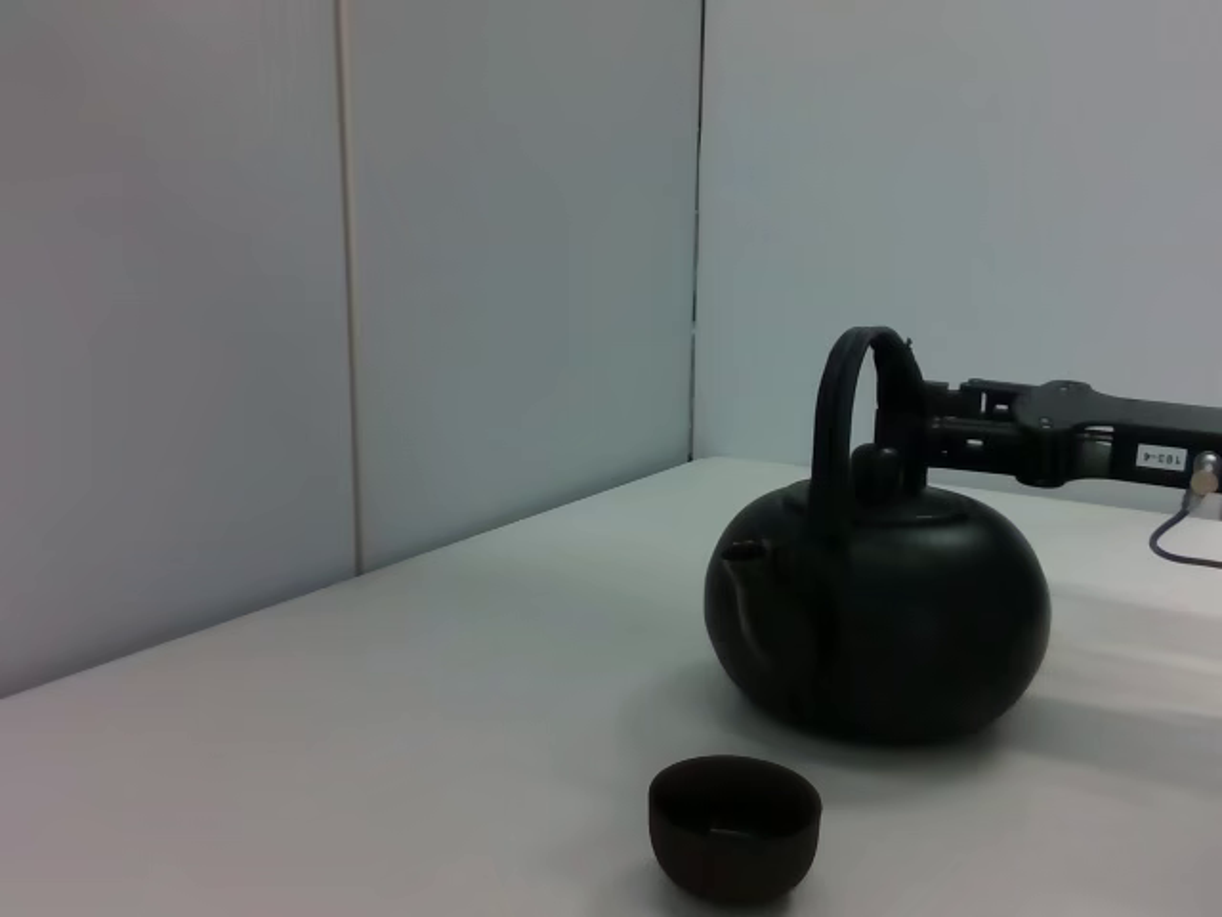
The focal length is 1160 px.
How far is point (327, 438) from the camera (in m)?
0.61
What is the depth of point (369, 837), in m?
0.37
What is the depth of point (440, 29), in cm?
64.1
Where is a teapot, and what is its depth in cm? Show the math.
Pixel: (875, 602)
Endpoints: (715, 650), (969, 497)
Apparent span = √((969 − 715)² + (650 − 497)²) = 297 px
True span ≈ 11.3 cm
Depth = focal length × true span ÷ apparent span = 1160 × 11.3 ÷ 297 = 44.1 cm
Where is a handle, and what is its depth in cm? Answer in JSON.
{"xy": [902, 386], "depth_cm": 47.3}
